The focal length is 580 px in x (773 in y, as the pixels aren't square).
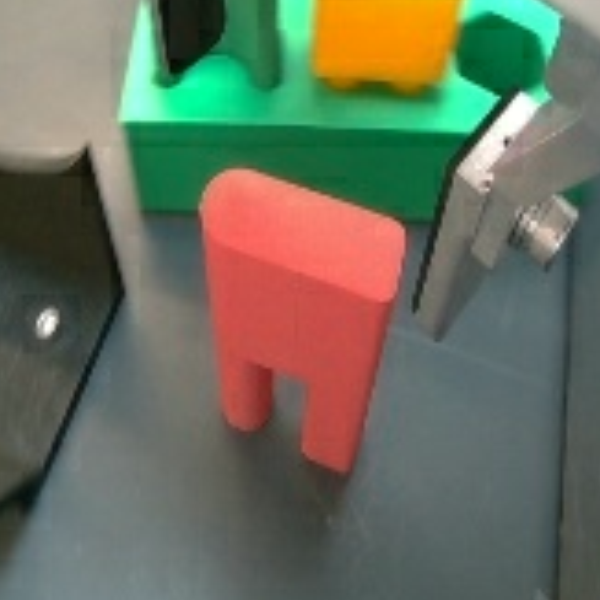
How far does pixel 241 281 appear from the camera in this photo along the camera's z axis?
0.18m

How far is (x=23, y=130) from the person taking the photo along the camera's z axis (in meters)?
0.32

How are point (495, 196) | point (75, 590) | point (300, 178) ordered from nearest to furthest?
point (495, 196) < point (75, 590) < point (300, 178)

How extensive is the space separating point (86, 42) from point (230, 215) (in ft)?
0.79

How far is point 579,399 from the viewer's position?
0.25m

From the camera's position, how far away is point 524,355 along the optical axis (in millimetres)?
276

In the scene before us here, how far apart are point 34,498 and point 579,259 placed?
10.41 inches

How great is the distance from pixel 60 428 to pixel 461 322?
188mm

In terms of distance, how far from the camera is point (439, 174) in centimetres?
28.3

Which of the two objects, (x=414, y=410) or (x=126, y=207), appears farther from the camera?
(x=126, y=207)

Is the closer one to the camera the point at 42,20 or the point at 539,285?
the point at 539,285

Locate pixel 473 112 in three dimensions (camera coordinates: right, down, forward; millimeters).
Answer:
(81, -67, 271)

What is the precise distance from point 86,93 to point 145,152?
9.2 cm

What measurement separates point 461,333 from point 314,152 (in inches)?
3.77

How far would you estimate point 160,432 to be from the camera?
25.1 cm

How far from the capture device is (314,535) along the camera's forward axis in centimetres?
23.6

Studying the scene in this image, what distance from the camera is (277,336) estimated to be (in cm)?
19.3

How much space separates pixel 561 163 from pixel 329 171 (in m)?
0.19

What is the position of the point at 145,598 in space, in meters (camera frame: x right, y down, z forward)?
(-0.060, 0.086, 0.222)

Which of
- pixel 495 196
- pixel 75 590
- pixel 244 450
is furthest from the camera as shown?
pixel 244 450

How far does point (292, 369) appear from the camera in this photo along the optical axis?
204 mm

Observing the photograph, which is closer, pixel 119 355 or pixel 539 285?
pixel 119 355

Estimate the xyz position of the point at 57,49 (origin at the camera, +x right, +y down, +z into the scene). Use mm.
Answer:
(-155, -120, 353)
